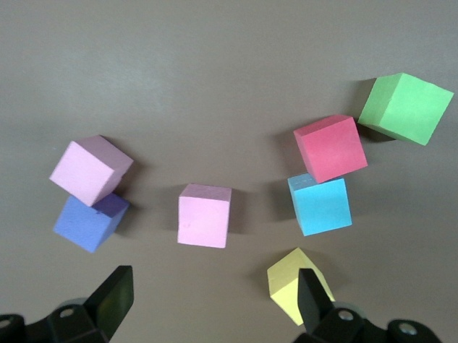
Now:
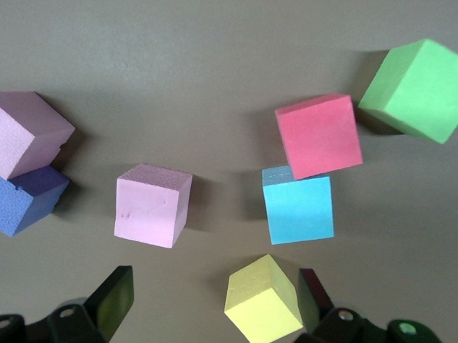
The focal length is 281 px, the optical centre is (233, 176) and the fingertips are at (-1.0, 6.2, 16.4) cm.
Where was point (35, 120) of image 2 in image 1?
[108, 157]
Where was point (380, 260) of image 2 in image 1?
[391, 242]
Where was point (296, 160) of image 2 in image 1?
[317, 168]
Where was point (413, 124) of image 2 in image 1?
[401, 133]
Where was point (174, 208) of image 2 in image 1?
[225, 215]
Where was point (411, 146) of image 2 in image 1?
[402, 148]
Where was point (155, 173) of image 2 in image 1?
[204, 190]
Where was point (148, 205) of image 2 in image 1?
[204, 215]
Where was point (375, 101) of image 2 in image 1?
[371, 118]
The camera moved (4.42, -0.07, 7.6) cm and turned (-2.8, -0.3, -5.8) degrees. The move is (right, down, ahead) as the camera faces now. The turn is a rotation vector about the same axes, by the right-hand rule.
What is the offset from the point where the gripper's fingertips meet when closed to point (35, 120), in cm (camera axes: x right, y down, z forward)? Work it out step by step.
Match in image 1: (108, 157)
Lens distortion: small
With the camera's turn undone = (108, 157) rotated by (2.8, 0.3, 5.8) degrees = (112, 131)
Parallax in x = 112 − 35 = 77 px
Pixels from centre = 112 − 233 = -121 px
Depth = (focal length × move right − pixels from centre × move ahead) / parallax = (281 × 4.42 − (-121) × 7.6) / 77 = (1242.02 − (-919.6)) / 77 = 2161.62 / 77 = 28.1 cm
Right of the camera ≈ -20.0 cm
Down from the camera ≈ -5.7 cm
From the fingertips = (right, down, depth) − fingertips = (-20.0, -5.7, 28.1) − (-1.0, 6.2, 16.4) = (-19.0, -11.9, 11.7) cm
Would closing now pinch that exact spot? no
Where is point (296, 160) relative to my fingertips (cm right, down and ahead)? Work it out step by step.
Match in image 1: (317, 168)
Lens distortion: small
With the camera's turn undone = (317, 168) rotated by (2.8, 0.3, 5.8) degrees = (320, 163)
Parallax in x = 320 − 296 = 24 px
Pixels from centre = 320 − 233 = 87 px
Depth = (focal length × move right − pixels from centre × move ahead) / parallax = (281 × 4.42 − 87 × 7.6) / 24 = (1242.02 − 661.2) / 24 = 580.82 / 24 = 24.2 cm
Right of the camera = (x − centre x) × depth / focal length = (296 − 233) × 24.2 / 281 = 5.4 cm
Down from the camera = (y − centre y) × depth / focal length = (160 − 176) × 24.2 / 281 = -1.4 cm
From the fingertips = (right, down, depth) − fingertips = (5.4, -1.4, 24.2) − (-1.0, 6.2, 16.4) = (6.4, -7.6, 7.8) cm
Would closing now pinch that exact spot? no
